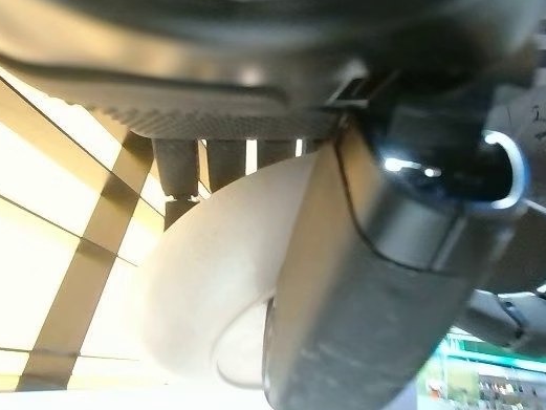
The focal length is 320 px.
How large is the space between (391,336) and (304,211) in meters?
0.033

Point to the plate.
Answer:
(200, 310)

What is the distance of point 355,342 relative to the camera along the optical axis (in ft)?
0.220

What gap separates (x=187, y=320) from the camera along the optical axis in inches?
3.91

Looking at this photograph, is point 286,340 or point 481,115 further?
point 286,340

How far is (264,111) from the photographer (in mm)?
64

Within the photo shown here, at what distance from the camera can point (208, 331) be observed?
0.325 ft

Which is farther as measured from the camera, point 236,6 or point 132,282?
point 132,282

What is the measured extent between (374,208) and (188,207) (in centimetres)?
9.9

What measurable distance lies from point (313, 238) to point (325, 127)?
0.024 m

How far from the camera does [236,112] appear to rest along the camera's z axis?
6.6cm

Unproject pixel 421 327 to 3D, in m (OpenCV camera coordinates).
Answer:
(0.030, 0.025, 0.064)

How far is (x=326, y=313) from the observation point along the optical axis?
66mm

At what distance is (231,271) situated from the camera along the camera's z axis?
9.4cm

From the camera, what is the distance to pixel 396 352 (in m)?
0.068

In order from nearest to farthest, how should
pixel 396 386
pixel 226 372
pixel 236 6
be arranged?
pixel 236 6
pixel 396 386
pixel 226 372

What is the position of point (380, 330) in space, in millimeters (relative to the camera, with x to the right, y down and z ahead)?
(22, 26, 65)
